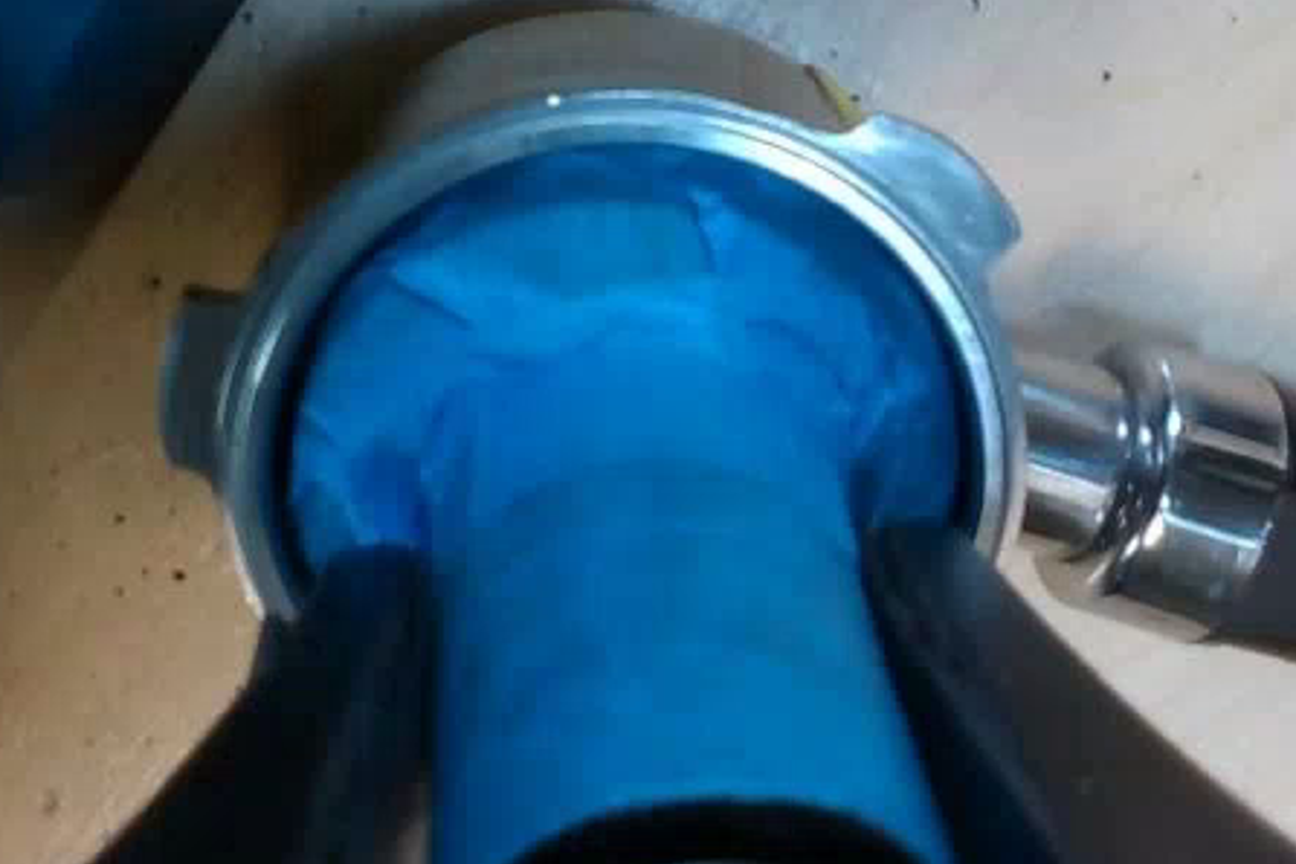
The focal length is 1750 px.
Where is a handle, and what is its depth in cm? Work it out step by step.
Pixel: (1207, 503)
Edges: (1228, 638), (1286, 393)
Apparent span = √((1286 - 1228)² + (638 - 393)²) = 252 px
Physical span ≈ 2.3 cm
Distance from the camera = focal length × physical span / apparent span = 1750 × 2.3 / 252 = 16.0 cm
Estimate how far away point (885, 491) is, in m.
0.123
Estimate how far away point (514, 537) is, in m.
0.099
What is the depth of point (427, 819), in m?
0.092
